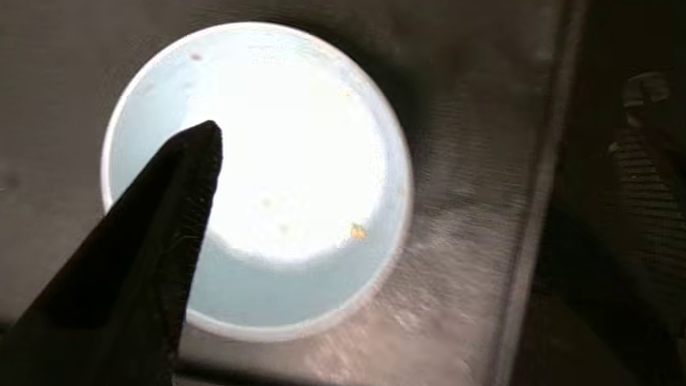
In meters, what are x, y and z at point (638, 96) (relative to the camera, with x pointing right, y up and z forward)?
(0.128, 0.042, 0.257)

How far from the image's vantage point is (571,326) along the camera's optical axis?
0.278m

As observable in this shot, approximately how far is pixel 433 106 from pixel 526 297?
0.096m

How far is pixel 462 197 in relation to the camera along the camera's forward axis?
10.60 inches

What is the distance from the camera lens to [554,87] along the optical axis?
0.845 feet

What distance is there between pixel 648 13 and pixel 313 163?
0.159 metres

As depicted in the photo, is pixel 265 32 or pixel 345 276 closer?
pixel 265 32

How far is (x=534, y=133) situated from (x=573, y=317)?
87 millimetres

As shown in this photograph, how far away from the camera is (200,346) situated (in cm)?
30.8

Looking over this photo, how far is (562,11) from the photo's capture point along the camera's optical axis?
0.253 m

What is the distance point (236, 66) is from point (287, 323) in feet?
0.362

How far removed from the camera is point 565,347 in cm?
28.0

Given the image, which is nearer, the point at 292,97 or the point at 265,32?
the point at 265,32

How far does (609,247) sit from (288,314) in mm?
144

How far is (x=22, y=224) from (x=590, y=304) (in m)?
0.272

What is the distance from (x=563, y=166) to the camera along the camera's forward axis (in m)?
0.267

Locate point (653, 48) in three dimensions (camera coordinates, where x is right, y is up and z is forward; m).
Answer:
(0.133, 0.062, 0.254)

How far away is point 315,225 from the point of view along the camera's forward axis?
28.1 centimetres

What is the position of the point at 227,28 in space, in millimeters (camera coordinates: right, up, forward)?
(-43, 62, 229)

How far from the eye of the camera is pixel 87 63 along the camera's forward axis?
0.947 ft
